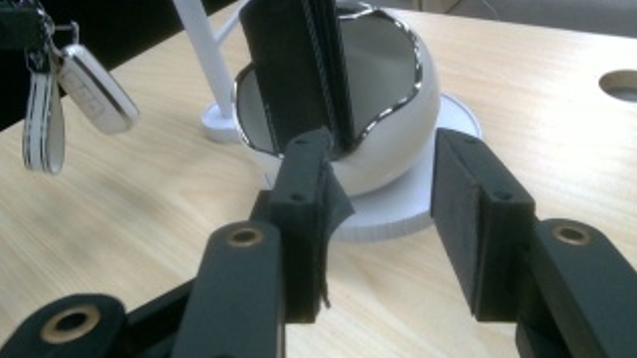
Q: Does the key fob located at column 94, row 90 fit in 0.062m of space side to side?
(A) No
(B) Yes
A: (B) Yes
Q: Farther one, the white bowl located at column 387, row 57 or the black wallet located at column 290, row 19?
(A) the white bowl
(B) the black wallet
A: (A) the white bowl
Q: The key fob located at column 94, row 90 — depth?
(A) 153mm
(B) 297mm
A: (B) 297mm
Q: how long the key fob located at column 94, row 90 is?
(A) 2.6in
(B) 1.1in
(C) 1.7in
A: (A) 2.6in
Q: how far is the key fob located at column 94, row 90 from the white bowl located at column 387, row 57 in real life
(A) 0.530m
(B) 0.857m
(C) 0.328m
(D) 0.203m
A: (D) 0.203m
